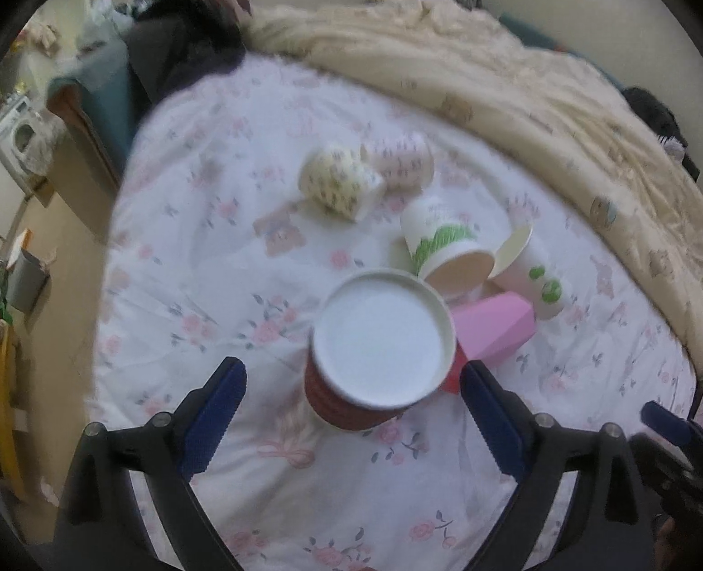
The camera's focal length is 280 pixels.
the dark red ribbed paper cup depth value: 9.8 cm
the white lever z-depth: white lever not visible
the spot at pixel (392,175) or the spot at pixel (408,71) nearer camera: the spot at pixel (392,175)
